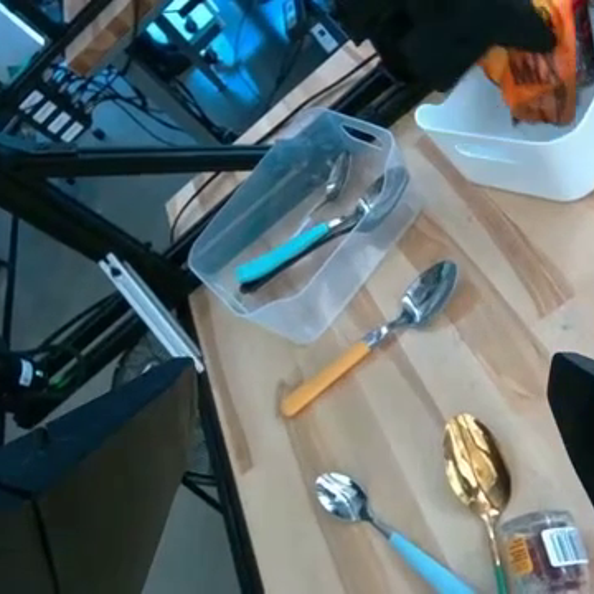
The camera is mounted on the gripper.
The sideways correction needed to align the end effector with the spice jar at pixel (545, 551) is 100 mm to the right.
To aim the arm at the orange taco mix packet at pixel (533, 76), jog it 124 mm to the right and 65 mm up.
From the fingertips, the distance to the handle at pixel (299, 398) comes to 361 mm.
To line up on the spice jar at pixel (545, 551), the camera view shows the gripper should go down.
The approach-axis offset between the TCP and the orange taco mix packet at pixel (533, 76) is 297 mm.
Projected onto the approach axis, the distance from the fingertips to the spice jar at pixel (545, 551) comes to 120 mm.
